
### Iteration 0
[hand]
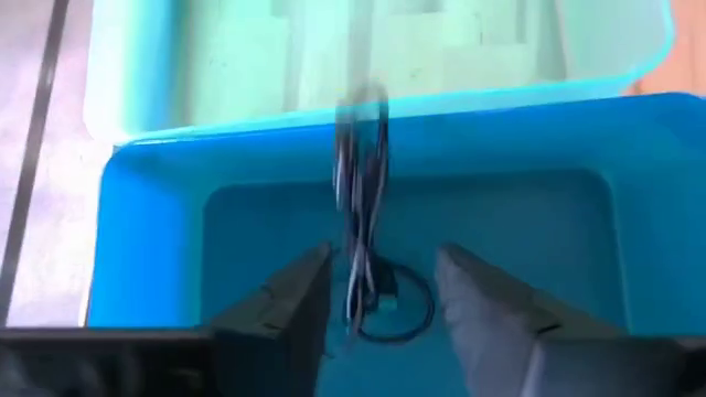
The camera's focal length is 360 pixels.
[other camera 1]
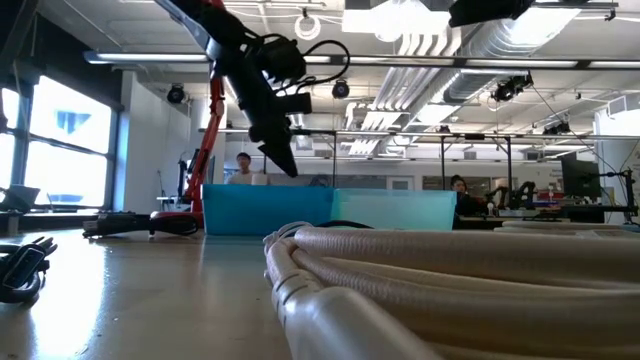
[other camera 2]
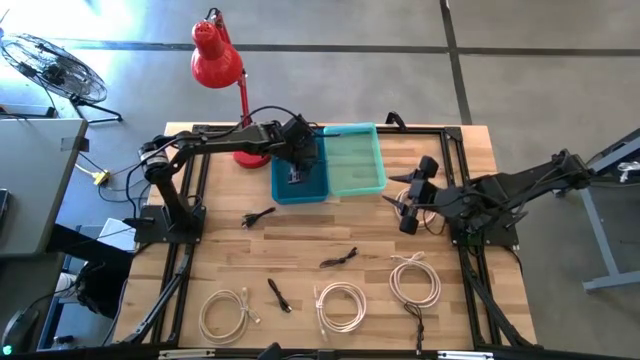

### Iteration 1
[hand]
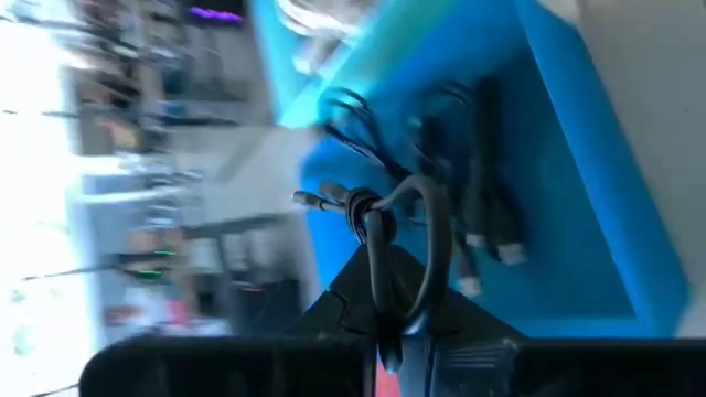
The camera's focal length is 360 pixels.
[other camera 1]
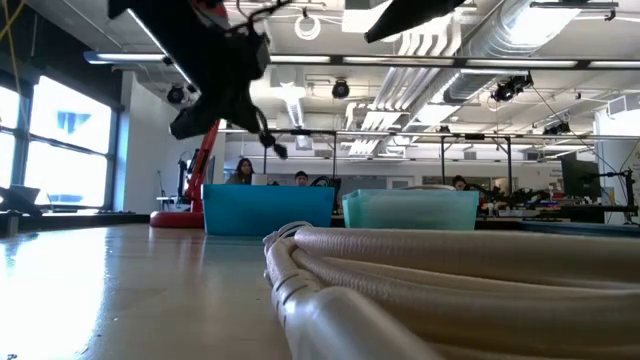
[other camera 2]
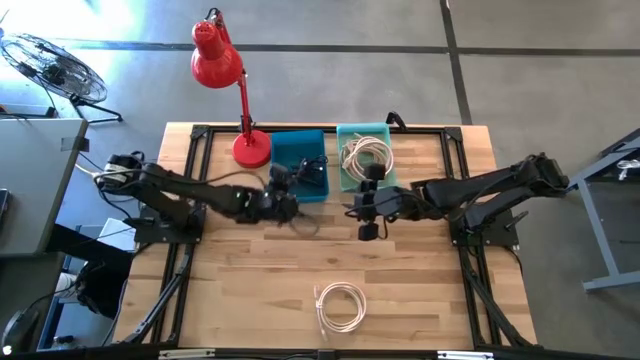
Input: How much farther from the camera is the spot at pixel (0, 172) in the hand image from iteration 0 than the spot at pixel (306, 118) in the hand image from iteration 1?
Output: 995 mm.
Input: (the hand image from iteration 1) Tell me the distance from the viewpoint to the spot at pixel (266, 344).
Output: 35 mm.
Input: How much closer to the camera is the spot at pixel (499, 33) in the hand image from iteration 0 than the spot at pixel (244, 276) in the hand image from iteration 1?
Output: 2748 mm.
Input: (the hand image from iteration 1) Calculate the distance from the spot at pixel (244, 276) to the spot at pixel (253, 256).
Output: 210 mm.
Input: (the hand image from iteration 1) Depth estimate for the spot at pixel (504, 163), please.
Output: 233 mm.
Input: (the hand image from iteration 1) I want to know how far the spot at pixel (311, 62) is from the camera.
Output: 336 mm.
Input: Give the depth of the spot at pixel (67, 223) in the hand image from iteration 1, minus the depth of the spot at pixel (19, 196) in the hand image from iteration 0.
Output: 1975 mm.
